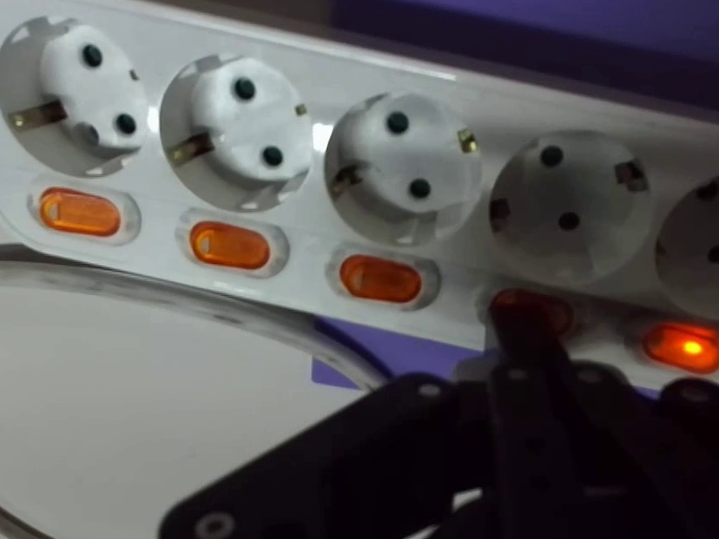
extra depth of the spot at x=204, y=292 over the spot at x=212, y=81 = 5 cm.
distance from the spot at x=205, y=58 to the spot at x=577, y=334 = 12 cm.
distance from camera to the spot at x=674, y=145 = 14 cm.
